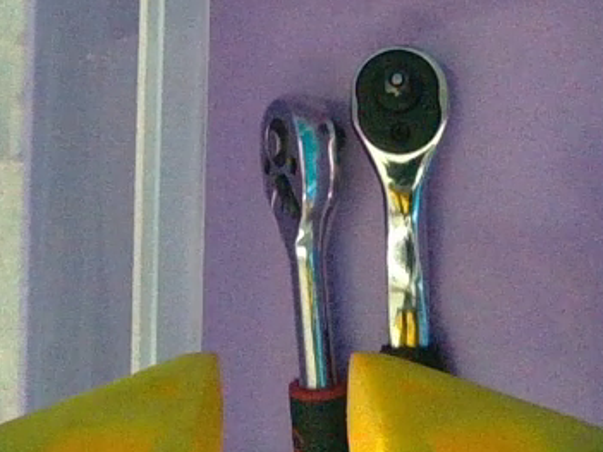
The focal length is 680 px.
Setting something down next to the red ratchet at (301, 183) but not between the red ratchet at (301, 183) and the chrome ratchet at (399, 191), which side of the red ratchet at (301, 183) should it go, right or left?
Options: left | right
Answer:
left
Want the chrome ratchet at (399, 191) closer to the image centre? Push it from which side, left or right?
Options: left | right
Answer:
right
